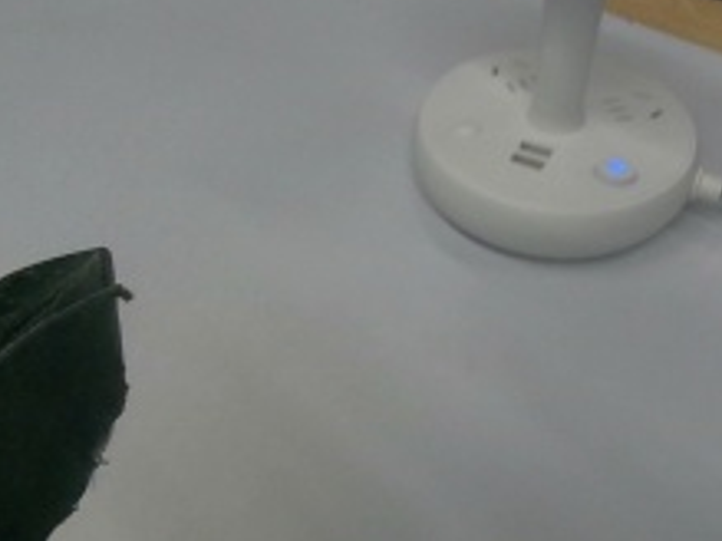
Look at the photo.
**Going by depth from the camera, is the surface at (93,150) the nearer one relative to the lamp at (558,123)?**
no

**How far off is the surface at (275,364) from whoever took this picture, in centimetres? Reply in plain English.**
The range from the camera to the surface at (275,364) is 25.7 centimetres.

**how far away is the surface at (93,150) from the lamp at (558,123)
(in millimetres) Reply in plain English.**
A string stretched from the lamp at (558,123) to the surface at (93,150) would measure 215 millimetres.

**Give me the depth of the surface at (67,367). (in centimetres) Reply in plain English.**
The estimated depth of the surface at (67,367) from the camera is 7.3 centimetres.

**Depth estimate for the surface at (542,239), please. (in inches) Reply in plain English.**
The distance from the camera to the surface at (542,239) is 10.5 inches.

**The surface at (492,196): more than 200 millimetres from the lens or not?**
yes

